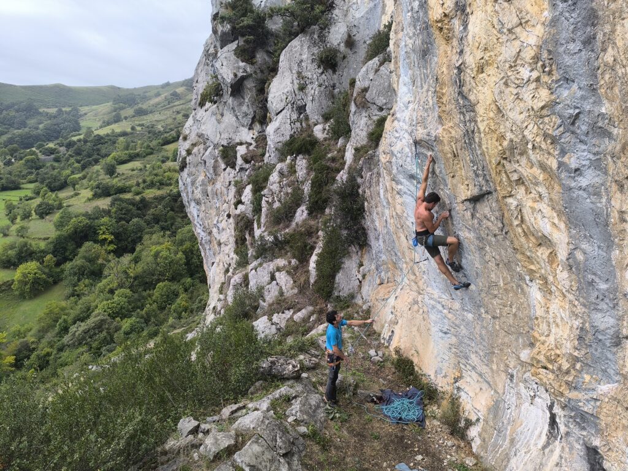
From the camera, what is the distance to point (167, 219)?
75750 millimetres

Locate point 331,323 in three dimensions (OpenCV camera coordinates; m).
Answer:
(0.40, 2.03, 8.00)

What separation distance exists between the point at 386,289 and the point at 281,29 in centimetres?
2167

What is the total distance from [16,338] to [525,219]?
66735 mm

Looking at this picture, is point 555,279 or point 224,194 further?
point 224,194

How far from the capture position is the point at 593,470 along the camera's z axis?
502cm

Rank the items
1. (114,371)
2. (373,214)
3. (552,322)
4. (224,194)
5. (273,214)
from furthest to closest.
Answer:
(224,194) → (273,214) → (373,214) → (114,371) → (552,322)

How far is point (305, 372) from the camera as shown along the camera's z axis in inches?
386

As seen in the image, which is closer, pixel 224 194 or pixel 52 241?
pixel 224 194

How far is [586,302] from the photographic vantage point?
4.98m

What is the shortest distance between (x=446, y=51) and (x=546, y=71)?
7.62 ft

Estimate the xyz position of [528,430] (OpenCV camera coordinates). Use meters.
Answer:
(3.71, 3.38, 5.99)

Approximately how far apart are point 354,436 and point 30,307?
237 ft

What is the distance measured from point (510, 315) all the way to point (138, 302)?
56054 millimetres

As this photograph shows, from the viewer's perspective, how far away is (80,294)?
196 feet

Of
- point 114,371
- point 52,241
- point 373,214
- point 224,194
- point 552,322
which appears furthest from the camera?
point 52,241

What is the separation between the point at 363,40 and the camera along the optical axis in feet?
72.9

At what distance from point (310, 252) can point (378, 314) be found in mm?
5774

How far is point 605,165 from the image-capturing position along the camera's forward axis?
4.55 metres

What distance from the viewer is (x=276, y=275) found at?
17422mm

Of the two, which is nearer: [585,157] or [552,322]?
[585,157]

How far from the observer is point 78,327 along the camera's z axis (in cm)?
4572

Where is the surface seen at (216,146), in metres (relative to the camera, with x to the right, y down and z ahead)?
(-7.91, -7.26, 28.14)
